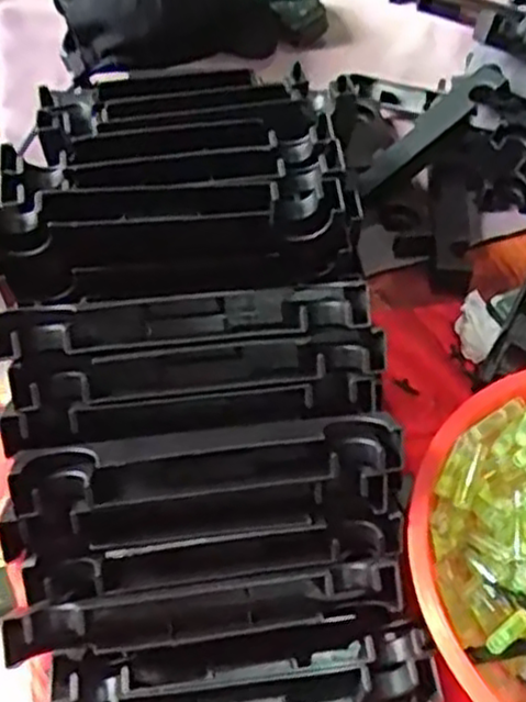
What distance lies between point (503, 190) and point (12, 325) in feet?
1.48

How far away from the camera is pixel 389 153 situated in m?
0.66

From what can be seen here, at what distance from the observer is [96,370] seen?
0.42 meters

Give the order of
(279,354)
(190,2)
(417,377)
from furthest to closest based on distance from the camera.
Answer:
1. (190,2)
2. (417,377)
3. (279,354)

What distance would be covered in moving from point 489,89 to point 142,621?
1.688 feet

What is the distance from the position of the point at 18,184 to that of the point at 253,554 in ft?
0.82

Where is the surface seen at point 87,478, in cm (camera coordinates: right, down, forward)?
(-8.9, 6.5, 40.5)

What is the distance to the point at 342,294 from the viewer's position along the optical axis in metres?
0.44

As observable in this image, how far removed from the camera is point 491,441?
46.9 centimetres

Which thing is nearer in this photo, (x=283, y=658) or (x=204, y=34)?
(x=283, y=658)

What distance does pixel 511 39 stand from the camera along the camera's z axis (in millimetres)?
641

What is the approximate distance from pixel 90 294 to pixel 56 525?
0.431 ft

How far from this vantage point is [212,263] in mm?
454

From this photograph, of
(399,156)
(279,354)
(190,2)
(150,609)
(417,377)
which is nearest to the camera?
(150,609)

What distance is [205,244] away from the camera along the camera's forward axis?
44.5cm

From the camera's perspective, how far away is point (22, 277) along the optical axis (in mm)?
445

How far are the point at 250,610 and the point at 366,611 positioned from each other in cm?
6.3

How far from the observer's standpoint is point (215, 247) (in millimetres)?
448

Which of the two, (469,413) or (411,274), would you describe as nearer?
(469,413)

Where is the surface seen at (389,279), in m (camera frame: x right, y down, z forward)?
(0.106, -0.060, 0.655)

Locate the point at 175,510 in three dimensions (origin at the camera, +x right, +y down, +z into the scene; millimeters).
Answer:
(-46, 85, 422)

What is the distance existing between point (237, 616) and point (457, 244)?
36.2cm

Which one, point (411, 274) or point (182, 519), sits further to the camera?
point (411, 274)
